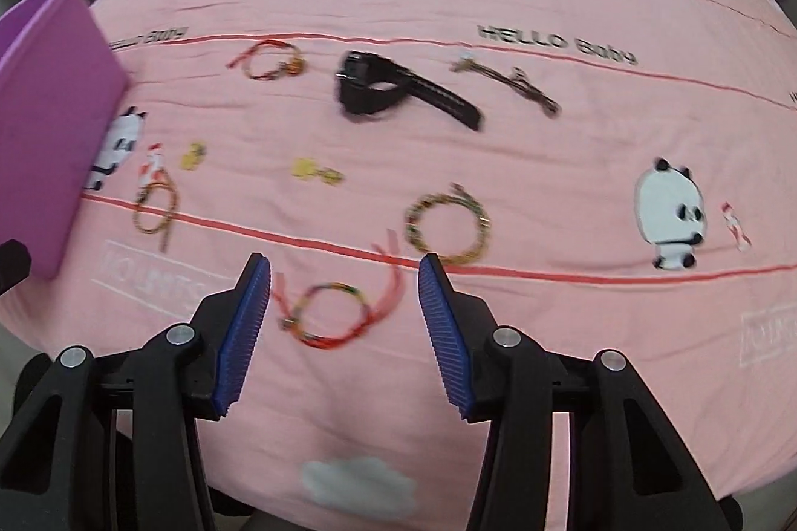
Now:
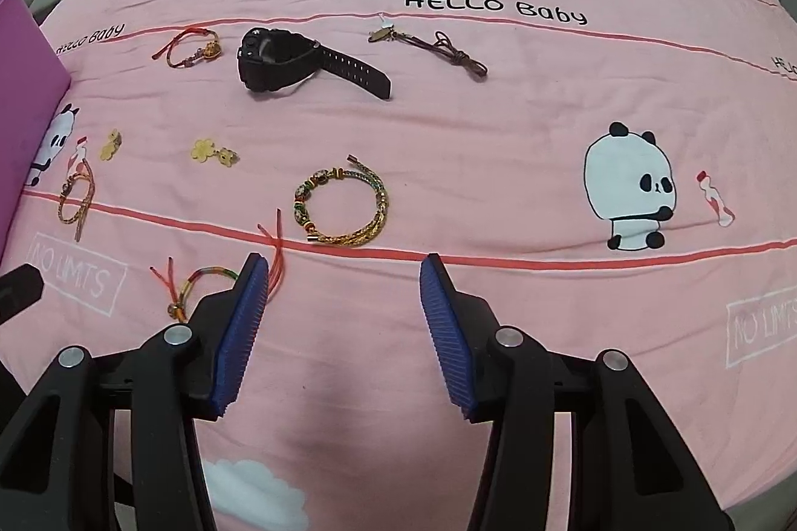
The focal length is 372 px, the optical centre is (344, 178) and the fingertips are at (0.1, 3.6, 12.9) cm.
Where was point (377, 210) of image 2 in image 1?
[480, 233]
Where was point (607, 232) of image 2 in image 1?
[653, 254]
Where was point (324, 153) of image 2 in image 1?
[428, 179]
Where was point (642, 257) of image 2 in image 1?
[679, 275]
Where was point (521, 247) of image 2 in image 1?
[590, 265]
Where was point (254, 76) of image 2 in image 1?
[357, 101]
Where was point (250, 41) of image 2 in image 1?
[350, 65]
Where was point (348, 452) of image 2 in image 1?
[462, 443]
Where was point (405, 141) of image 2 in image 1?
[496, 171]
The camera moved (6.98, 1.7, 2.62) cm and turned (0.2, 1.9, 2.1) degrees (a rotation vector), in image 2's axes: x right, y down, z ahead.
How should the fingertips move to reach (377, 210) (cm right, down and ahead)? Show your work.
Same point in image 1: (480, 233)
Lens distortion: too large to triangulate
Depth by eye: about 23.0 cm
Right of the camera = (x - centre x) * depth / focal length = (377 - 344) * 23.0 / 372 = 2.0 cm
Down from the camera = (y - centre y) * depth / focal length = (210 - 178) * 23.0 / 372 = 2.0 cm
Offset = (right, down, depth) - fingertips = (2.0, 2.0, 23.0) - (0.1, 3.6, 12.9) = (1.9, -1.6, 10.1) cm
Between the fingers? no
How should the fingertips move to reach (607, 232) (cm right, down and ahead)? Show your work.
Same point in image 1: (653, 254)
Lens distortion: too large to triangulate
Depth by eye: about 19.7 cm
Right of the camera: about 17.2 cm
Down from the camera: about 3.5 cm
Offset = (right, down, depth) - fingertips = (17.2, 3.5, 19.7) - (0.1, 3.6, 12.9) = (17.1, -0.1, 6.8) cm
Between the fingers? no
